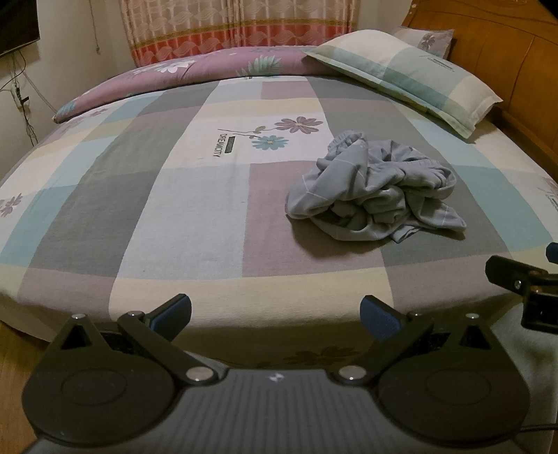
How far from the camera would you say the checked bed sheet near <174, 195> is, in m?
0.385 m.
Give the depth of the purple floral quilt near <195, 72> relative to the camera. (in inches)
33.1 in.
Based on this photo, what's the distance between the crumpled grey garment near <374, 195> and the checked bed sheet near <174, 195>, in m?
0.295 m.
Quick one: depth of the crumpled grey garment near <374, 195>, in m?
0.267 m.
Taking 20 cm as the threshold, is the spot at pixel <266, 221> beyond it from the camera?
Yep.
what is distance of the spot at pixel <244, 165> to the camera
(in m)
0.428 m.
